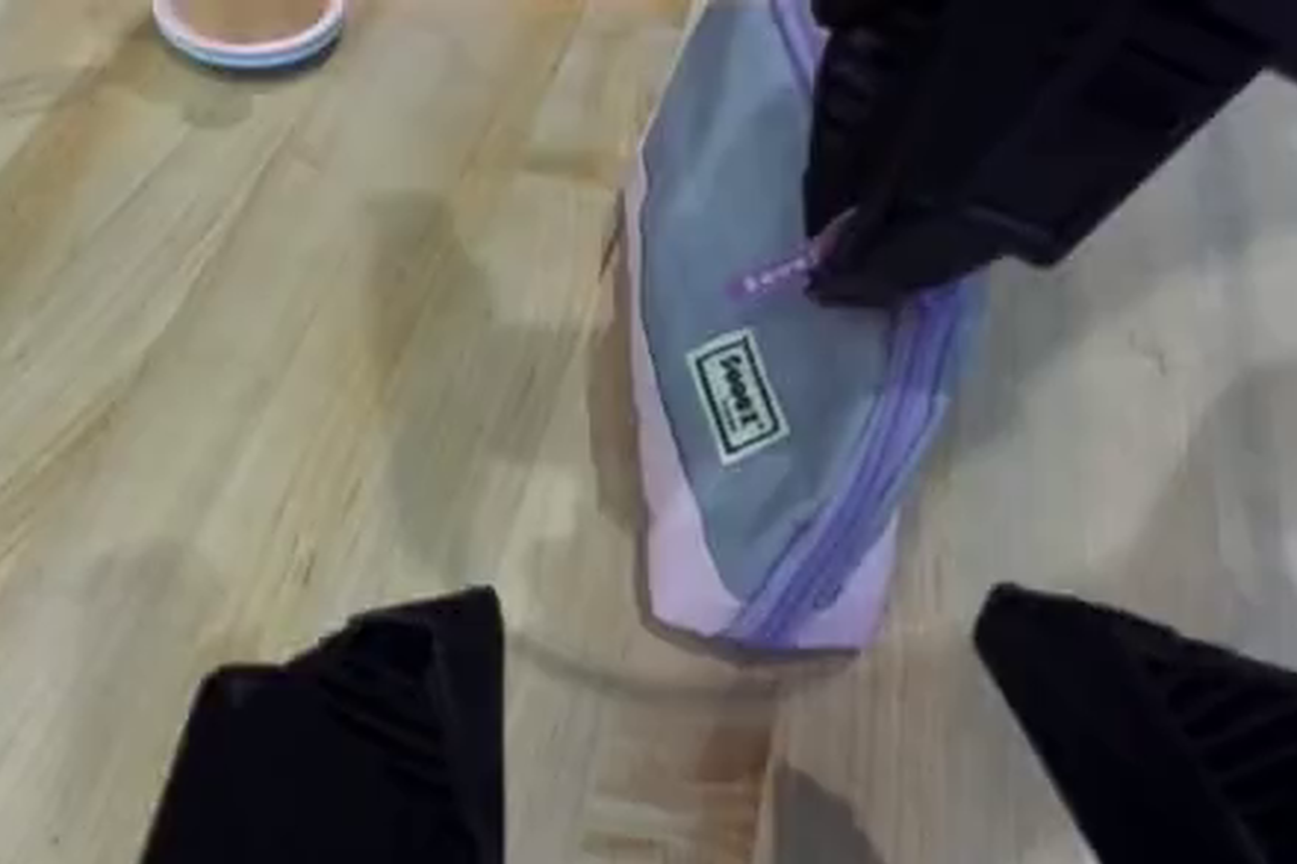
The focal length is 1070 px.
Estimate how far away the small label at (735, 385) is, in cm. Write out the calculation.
Real size ≈ 3.5 cm
Edge pixels: (720, 339), (757, 451)
Apparent size = √((757 - 720)² + (451 - 339)²) = 118 px
Depth = focal length · real size / apparent size = 1070 · 3.5 / 118 = 31.7 cm
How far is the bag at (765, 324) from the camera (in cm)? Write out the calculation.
Real size ≈ 10.3 cm
Edge pixels: (632, 324), (974, 324)
Apparent size = 974 - 632 = 342 px
Depth = focal length · real size / apparent size = 1070 · 10.3 / 342 = 32.2 cm
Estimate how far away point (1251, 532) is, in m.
0.365
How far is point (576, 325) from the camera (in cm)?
38.8
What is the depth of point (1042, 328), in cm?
40.7
